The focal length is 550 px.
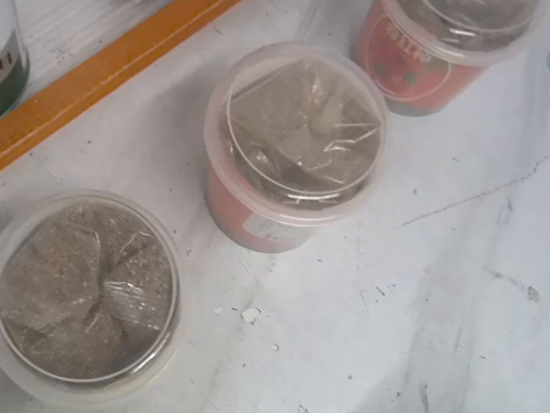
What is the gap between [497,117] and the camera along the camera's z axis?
1.254 ft

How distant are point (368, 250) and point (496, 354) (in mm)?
79

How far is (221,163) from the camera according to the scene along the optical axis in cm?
24.2

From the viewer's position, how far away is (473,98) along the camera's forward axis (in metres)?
0.382

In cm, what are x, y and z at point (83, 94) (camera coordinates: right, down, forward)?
(-9.7, -5.4, 27.3)

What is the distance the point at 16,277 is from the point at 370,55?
0.739 ft

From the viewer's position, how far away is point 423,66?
1.027ft

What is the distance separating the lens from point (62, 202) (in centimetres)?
21.4

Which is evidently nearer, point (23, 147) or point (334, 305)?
point (23, 147)

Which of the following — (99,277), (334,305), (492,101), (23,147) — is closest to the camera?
(99,277)

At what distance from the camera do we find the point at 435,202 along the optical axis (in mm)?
346

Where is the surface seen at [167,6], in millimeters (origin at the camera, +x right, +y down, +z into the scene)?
(-60, -100, 306)

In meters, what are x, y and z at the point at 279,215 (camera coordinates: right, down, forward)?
(0.000, 0.004, 0.246)

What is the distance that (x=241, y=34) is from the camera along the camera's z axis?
0.353m

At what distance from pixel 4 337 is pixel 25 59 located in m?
0.141

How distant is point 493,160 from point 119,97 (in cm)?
21.9

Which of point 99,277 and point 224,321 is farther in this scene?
point 224,321

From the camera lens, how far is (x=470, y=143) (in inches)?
14.53

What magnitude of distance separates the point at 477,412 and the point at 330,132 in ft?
0.511

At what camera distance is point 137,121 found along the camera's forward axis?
31.1 centimetres

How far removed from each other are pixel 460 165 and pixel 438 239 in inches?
1.86

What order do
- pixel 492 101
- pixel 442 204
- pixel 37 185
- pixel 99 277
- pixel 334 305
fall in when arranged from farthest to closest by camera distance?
pixel 492 101 > pixel 442 204 > pixel 334 305 > pixel 37 185 > pixel 99 277

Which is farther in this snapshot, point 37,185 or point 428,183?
point 428,183
